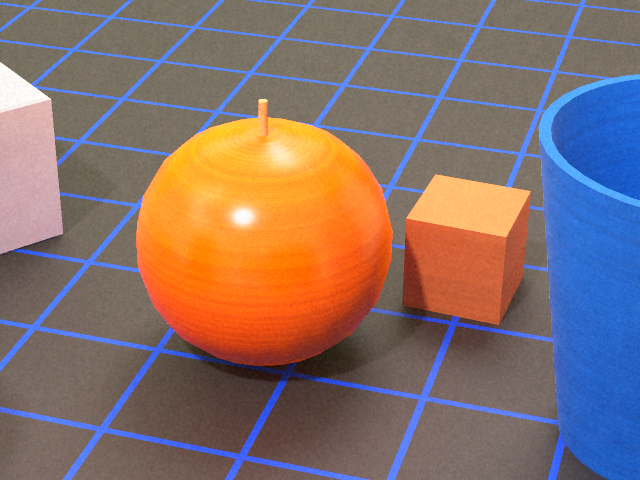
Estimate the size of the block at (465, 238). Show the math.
Actual size ≈ 4.3 cm
Endpoints: (452, 315), (475, 182)
Apparent size = √((475 − 452)² + (315 − 182)²) = 135 px
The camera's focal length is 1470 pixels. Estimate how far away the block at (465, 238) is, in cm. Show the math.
Depth = focal length × actual size / apparent size = 1470 × 4.3 / 135 = 46.8 cm
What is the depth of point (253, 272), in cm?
38.6
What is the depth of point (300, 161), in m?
0.40
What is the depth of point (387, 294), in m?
0.46
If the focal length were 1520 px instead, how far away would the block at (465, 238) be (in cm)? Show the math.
Depth = focal length × actual size / apparent size = 1520 × 4.3 / 135 = 48.4 cm
